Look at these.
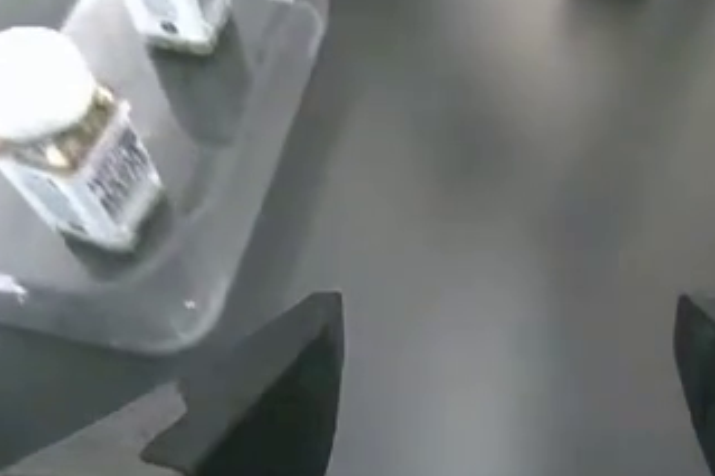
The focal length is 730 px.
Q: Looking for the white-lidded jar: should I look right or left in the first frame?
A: Left.
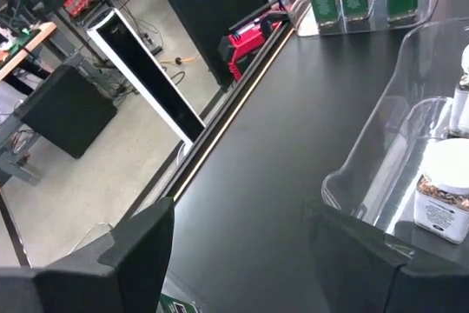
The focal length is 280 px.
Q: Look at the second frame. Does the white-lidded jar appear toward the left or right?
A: Right.
